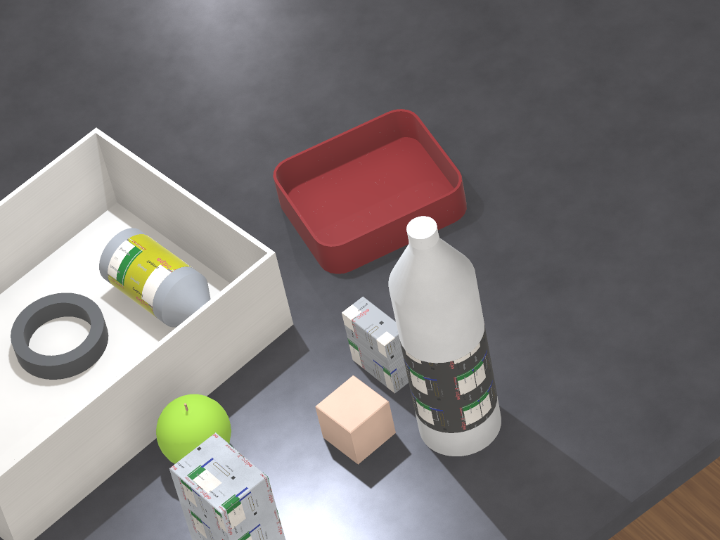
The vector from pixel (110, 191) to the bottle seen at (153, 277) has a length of 0.2 meters.
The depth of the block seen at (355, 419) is 3.1 meters.
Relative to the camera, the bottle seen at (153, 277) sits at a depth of 3.2 meters.
